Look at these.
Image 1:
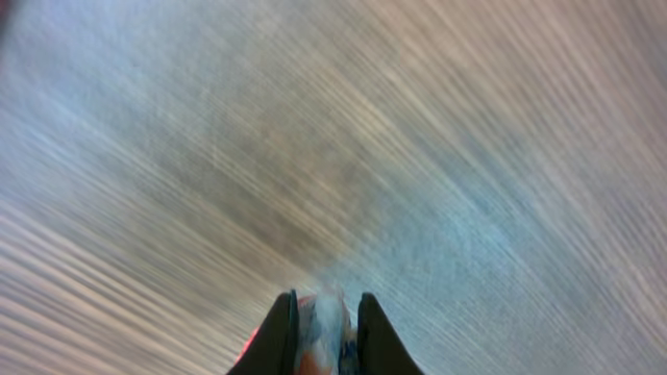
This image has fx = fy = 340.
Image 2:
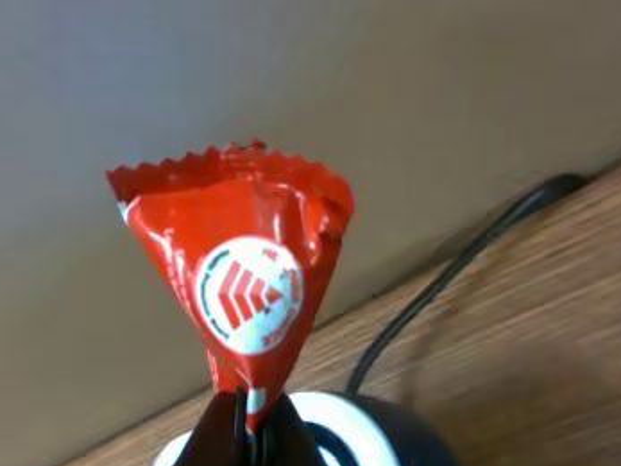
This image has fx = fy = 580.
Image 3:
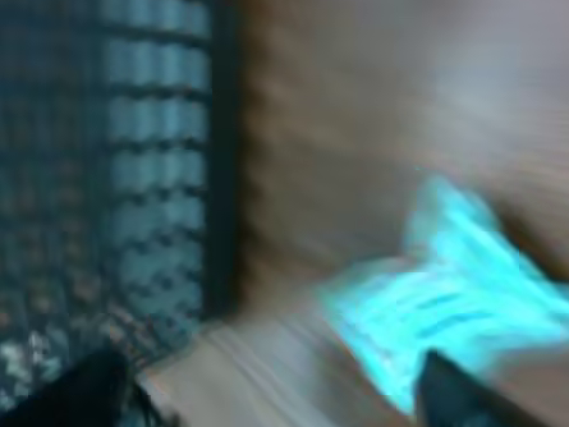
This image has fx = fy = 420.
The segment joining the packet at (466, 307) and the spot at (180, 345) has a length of 270 millimetres.
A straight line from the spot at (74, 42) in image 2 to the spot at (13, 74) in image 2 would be 18 millimetres long.
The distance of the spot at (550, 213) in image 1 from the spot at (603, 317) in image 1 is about 69 millimetres.
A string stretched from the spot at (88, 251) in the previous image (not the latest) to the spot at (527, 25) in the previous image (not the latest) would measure 153 millimetres.
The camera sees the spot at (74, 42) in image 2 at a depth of 129 millimetres.
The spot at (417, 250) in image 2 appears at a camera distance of 246 millimetres.
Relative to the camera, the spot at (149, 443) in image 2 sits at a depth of 322 millimetres.
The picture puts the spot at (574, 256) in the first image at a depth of 139 millimetres.
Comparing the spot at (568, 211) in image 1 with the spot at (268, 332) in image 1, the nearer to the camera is the spot at (268, 332) in image 1.
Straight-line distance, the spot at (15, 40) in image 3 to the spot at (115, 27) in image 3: 62 millimetres.
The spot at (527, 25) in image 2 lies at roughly 162 millimetres from the camera.
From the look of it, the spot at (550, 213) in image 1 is 130 millimetres from the camera.
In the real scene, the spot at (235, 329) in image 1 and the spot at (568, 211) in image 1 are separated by 145 millimetres, point to point.
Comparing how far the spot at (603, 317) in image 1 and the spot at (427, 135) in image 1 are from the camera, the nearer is the spot at (427, 135) in image 1.
